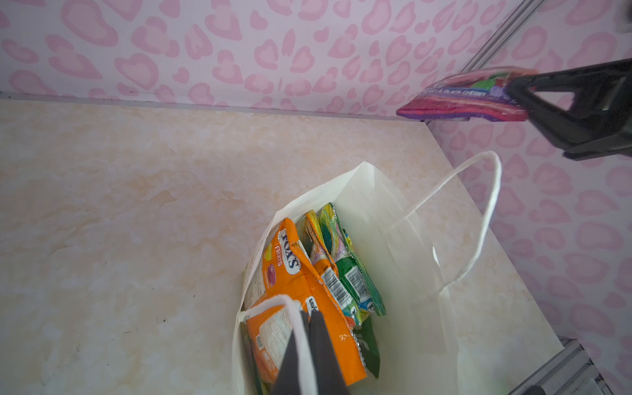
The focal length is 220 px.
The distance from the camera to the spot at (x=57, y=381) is 0.27 m.
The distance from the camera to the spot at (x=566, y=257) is 0.57 m.
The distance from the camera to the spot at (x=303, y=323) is 0.08 m.
